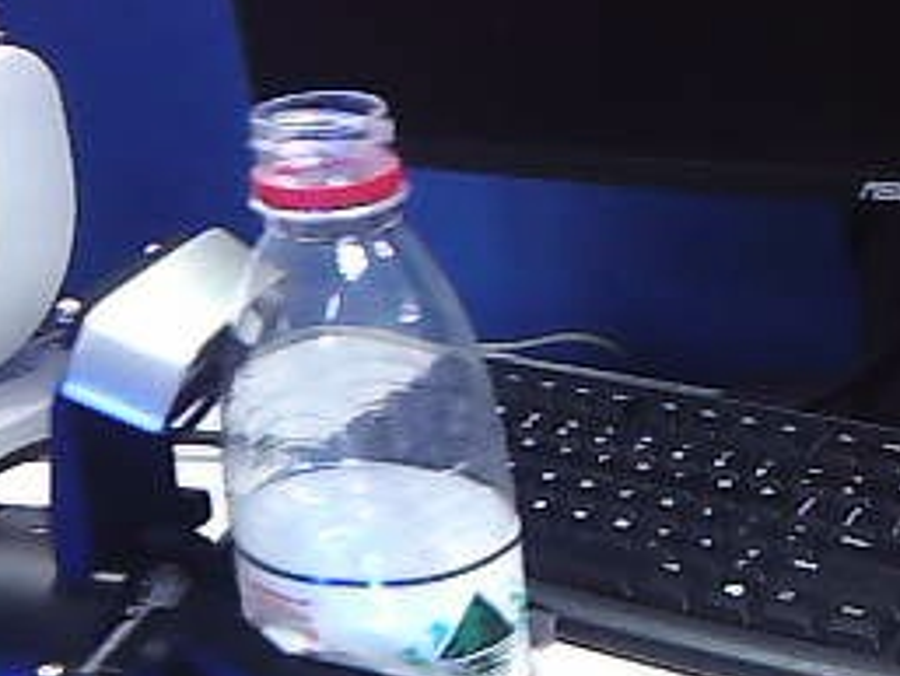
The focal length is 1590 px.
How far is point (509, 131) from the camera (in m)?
0.641
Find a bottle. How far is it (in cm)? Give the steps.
Pixel: (369, 488)
Edge pixels: (237, 550), (515, 515)
Apparent size = √((515 - 237)² + (550 - 515)²) = 280 px
Physical size ≈ 6.4 cm
Depth = focal length × physical size / apparent size = 1590 × 6.4 / 280 = 36.3 cm
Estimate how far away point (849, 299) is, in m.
0.745
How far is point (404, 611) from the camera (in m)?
0.358
